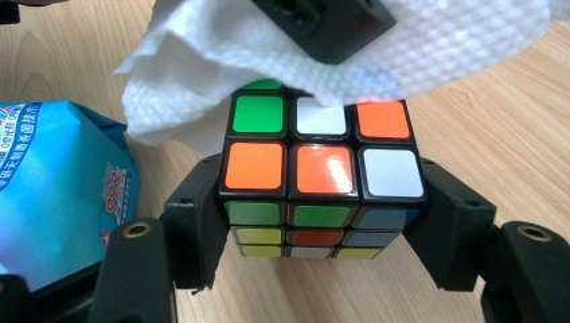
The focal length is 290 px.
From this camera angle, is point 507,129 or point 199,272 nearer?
point 199,272

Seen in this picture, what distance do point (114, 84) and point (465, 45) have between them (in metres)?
0.224

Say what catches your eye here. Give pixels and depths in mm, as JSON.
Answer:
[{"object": "glossy multicoloured puzzle cube", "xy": [321, 176], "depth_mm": 68}, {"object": "blue wipes packet", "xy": [61, 195], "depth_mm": 105}]

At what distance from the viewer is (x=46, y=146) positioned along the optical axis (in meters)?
0.109

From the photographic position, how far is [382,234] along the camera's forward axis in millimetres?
83

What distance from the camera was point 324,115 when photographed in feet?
0.256

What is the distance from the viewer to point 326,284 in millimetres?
146

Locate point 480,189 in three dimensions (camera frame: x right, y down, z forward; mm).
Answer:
(120, 17, 177)

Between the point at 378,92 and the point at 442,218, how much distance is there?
0.038 metres

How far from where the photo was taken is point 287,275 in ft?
0.483

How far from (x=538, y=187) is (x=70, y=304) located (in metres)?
0.234

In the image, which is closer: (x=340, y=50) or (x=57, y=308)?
(x=57, y=308)

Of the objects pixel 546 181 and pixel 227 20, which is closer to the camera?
pixel 227 20

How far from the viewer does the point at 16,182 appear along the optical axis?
0.100 meters

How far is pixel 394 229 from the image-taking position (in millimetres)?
79

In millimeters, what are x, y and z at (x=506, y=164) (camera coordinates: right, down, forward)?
(144, 2, 188)

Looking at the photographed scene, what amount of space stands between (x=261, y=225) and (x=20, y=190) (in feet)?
0.285

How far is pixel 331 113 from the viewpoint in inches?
3.08
